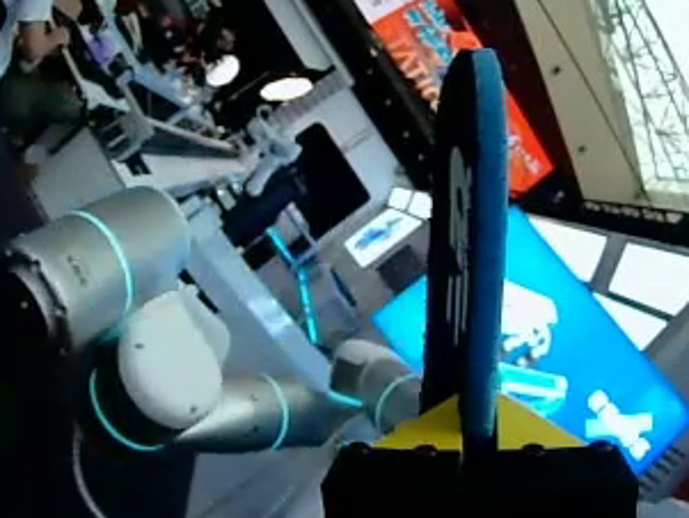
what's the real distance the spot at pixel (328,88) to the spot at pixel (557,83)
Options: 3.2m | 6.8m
3.2m
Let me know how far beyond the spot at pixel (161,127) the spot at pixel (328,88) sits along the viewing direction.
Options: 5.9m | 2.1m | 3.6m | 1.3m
3.6m
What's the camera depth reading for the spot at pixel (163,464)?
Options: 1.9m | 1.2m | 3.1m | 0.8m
0.8m
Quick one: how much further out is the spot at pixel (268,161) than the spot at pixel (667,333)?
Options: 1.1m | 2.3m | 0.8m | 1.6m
1.6m
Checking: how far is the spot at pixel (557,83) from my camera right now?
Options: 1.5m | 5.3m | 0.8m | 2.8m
5.3m
